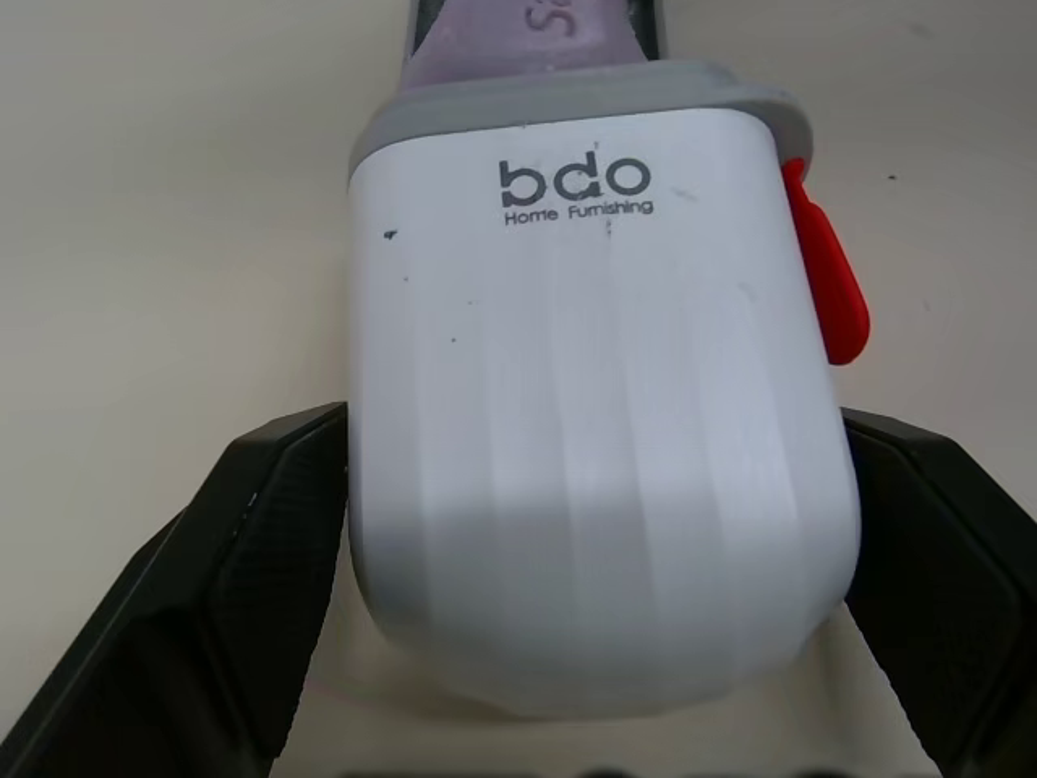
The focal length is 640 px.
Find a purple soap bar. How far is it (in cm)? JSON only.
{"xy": [480, 39], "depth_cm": 11.1}
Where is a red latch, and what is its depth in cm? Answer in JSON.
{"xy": [844, 316], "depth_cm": 9.5}
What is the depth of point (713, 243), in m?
0.080
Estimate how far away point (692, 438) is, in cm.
7.0
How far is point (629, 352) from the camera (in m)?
0.074
